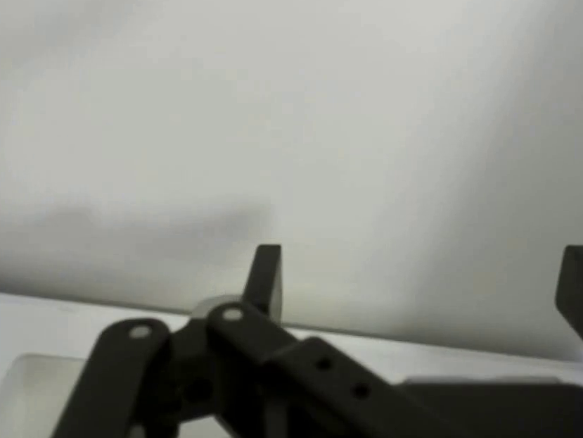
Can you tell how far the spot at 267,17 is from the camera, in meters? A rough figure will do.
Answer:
0.24 m
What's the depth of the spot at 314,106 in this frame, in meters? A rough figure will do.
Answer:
0.26 m
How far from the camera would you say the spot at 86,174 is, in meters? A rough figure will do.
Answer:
0.27 m
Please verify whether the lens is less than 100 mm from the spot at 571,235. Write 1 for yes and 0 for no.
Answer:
0
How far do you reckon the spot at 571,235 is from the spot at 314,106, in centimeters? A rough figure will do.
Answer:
18 cm
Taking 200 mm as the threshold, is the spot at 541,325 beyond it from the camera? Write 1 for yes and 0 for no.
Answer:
1
